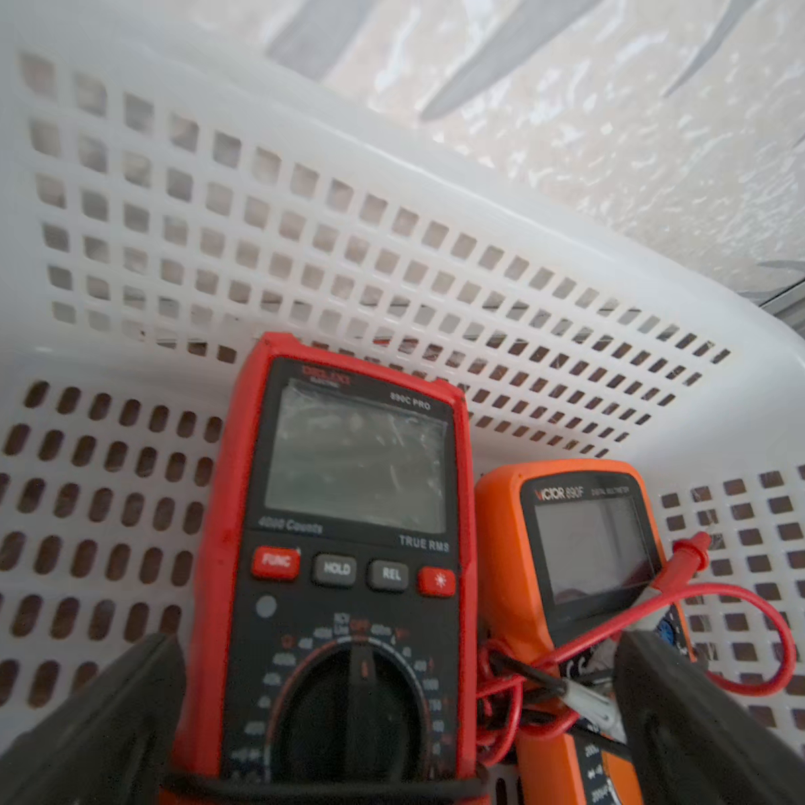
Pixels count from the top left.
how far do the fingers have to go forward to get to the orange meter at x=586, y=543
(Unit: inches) 2.6 inches
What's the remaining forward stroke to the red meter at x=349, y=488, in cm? 4.5 centimetres
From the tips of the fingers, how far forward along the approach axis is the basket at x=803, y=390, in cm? 10.7 centimetres
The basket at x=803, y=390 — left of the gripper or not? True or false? False
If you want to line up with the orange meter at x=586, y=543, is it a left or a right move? Right
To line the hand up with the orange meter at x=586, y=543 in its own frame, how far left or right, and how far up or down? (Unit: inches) Right: 2.8 inches, down: 1.4 inches
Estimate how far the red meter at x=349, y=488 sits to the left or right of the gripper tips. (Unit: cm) Left: 1.4 centimetres
